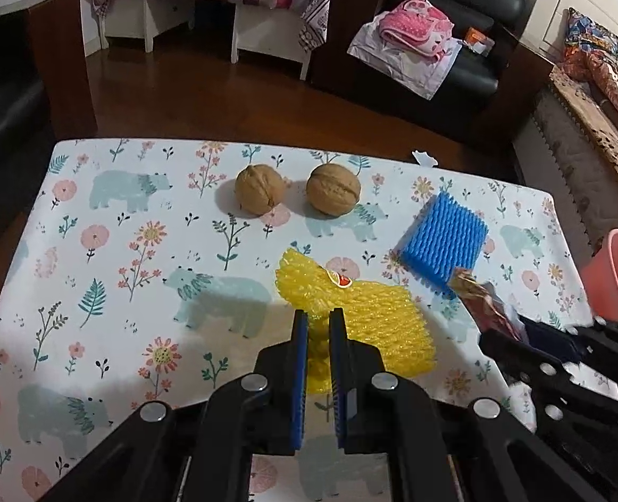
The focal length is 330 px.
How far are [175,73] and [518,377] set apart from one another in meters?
1.610

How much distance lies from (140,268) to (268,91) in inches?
50.05

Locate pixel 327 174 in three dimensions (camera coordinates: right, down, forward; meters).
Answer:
(0.013, -0.052, 0.222)

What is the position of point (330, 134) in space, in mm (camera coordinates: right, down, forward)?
(77, -426, 1146)

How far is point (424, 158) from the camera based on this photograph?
1150mm

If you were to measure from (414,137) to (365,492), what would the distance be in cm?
129.6

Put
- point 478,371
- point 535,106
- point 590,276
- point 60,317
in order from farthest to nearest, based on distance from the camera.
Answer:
point 535,106, point 590,276, point 478,371, point 60,317

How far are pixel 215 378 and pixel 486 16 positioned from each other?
6.024ft

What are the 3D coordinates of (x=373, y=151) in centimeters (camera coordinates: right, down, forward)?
(23.3, -36.0, 113.2)

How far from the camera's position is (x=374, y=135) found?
1.186 m

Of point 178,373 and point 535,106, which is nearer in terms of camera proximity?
point 178,373

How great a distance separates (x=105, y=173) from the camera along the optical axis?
221 mm

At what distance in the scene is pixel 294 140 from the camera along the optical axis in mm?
1099

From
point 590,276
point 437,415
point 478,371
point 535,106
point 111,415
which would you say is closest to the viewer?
point 437,415

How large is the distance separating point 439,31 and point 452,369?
1.295 meters

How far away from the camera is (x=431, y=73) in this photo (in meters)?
1.033

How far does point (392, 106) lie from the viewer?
124.2 cm

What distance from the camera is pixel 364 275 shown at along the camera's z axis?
22.0 centimetres

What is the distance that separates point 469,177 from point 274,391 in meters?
0.291

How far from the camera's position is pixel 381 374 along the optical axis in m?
0.083

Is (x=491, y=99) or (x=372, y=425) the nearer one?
(x=372, y=425)

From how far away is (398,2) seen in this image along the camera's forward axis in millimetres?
1145

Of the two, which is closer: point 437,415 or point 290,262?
point 437,415
